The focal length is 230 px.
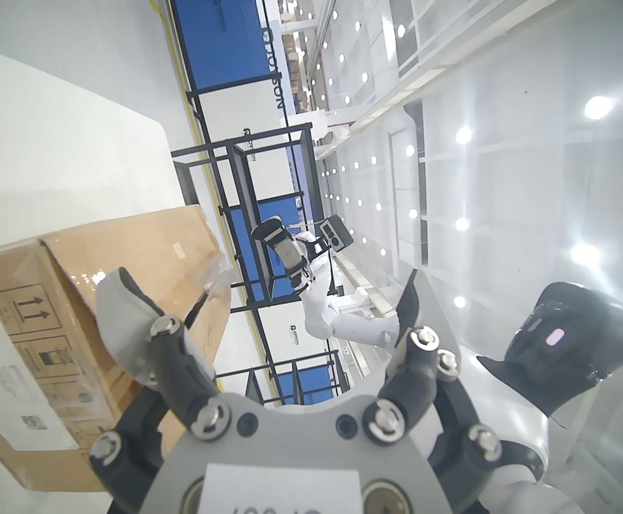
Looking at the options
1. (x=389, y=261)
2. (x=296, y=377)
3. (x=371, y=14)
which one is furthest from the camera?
(x=389, y=261)

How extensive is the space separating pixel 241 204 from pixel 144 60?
6.101ft

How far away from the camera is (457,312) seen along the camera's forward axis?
441.9 cm

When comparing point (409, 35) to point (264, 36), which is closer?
point (264, 36)

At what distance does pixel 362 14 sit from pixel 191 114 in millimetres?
3955

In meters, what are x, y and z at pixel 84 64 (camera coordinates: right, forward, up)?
(-1.178, 1.143, 1.086)

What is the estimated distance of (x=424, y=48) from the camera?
3.46 meters

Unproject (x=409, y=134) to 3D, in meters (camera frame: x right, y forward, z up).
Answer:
(2.206, 4.493, 2.496)

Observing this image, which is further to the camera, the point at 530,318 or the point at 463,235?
the point at 463,235

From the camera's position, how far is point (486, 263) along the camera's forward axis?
3.78 meters

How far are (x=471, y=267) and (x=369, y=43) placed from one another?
4564 mm

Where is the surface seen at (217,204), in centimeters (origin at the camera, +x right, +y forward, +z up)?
(-105.5, 306.0, 75.1)

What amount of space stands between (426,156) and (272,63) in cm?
333.1

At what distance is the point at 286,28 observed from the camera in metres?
4.17

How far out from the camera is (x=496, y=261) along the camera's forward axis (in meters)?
3.64

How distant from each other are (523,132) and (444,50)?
5.341 ft

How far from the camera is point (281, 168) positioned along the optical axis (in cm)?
288.5

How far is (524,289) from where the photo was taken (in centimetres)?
333.5

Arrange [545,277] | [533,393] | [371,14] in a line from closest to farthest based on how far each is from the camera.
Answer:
[533,393]
[545,277]
[371,14]

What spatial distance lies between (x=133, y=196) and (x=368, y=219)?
603.6cm

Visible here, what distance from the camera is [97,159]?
391 millimetres

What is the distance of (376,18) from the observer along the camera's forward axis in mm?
3749
